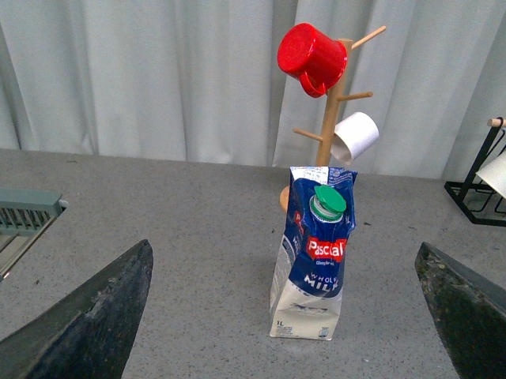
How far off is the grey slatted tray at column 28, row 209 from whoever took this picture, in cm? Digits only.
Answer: 56
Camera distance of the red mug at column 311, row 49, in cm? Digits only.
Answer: 39
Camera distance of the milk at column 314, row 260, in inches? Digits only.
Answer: 11
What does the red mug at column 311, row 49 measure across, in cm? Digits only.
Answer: 9
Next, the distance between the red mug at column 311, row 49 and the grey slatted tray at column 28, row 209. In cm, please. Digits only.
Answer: 55
